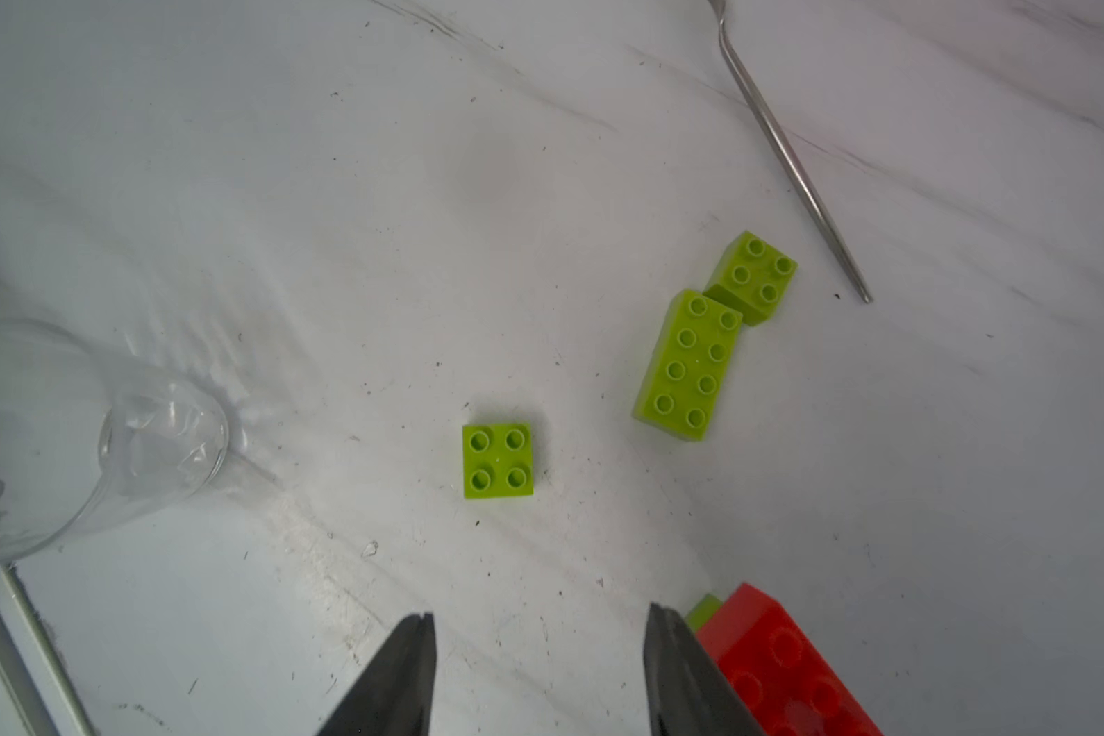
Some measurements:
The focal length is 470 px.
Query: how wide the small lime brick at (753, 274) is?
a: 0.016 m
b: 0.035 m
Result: b
